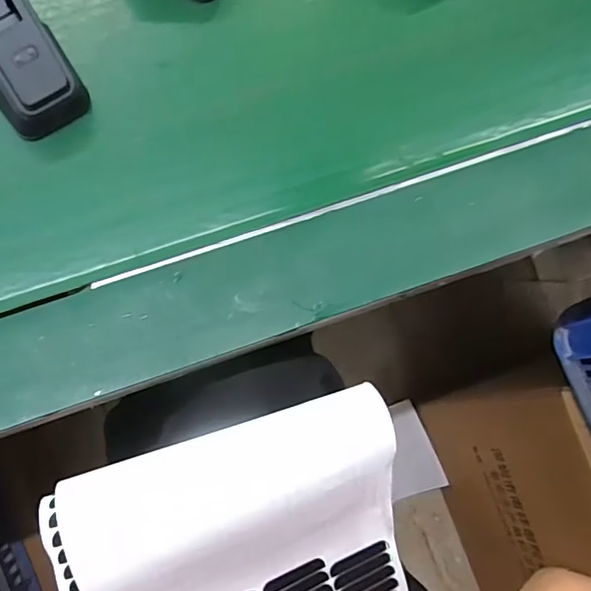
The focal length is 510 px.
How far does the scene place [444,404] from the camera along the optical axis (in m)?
0.918

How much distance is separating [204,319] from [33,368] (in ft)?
0.283

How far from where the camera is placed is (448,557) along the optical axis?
975mm

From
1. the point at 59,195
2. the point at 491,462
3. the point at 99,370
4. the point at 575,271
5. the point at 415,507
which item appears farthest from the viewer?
the point at 575,271

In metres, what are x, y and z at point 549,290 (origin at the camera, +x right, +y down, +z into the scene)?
(0.485, 0.004, 1.153)

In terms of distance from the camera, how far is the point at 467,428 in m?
0.870

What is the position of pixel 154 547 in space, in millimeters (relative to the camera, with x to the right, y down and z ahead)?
(-67, 121, 223)

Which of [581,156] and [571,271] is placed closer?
[581,156]

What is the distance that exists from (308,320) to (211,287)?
51 mm

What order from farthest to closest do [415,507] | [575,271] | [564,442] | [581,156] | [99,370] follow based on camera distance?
[575,271]
[415,507]
[564,442]
[581,156]
[99,370]

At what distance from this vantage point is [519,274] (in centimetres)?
116.3

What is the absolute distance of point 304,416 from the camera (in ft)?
0.843

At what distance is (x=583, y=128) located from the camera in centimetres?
32.5

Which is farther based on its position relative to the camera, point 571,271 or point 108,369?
point 571,271

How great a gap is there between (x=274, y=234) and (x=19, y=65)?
147 mm

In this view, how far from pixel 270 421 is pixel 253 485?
0.107 ft

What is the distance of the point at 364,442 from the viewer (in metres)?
0.255

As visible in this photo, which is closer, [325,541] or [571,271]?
[325,541]

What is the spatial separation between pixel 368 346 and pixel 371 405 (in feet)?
2.786

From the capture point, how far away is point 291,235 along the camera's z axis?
27.8cm

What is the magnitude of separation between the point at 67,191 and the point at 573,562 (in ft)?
2.526

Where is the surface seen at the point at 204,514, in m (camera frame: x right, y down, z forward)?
(-0.045, 0.107, 0.233)

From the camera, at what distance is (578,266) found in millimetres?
1139
